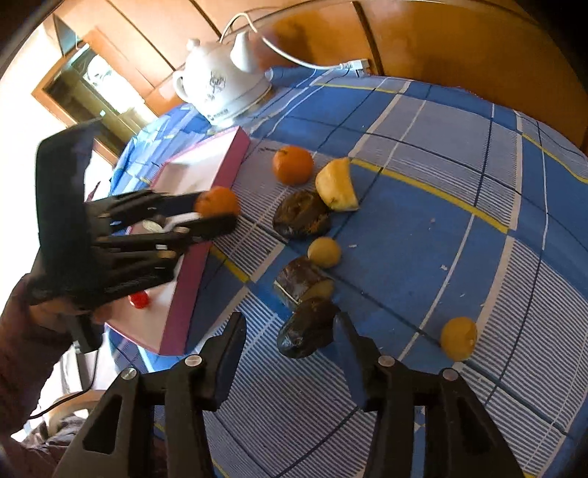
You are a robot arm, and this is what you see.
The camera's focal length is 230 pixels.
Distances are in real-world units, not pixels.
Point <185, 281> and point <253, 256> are 70 mm apart.
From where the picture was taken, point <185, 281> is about 200 mm away.
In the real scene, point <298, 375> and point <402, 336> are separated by 79 mm, point to point.
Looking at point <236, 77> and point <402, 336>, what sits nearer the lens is point <402, 336>.
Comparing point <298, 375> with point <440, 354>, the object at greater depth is point <298, 375>.
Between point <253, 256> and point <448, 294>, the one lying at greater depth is point <253, 256>.
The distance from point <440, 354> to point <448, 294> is 43 mm.
